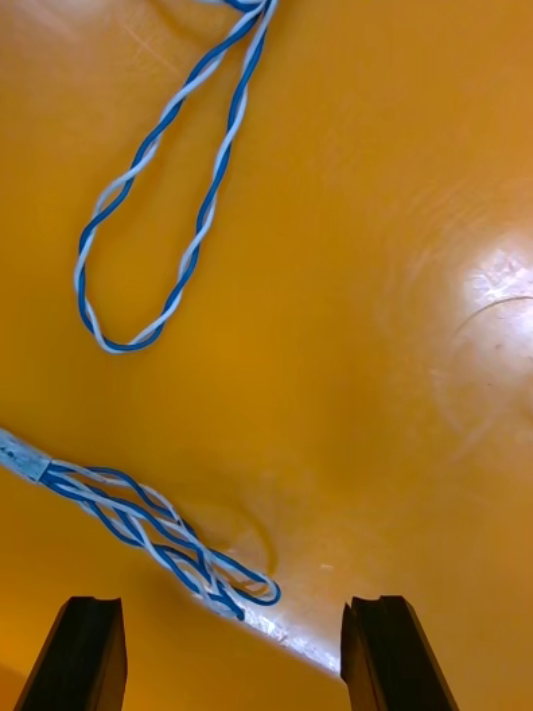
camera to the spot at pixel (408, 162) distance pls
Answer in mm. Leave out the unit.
97
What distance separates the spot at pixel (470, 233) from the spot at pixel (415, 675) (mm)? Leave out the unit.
77
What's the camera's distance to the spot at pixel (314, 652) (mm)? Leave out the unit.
133
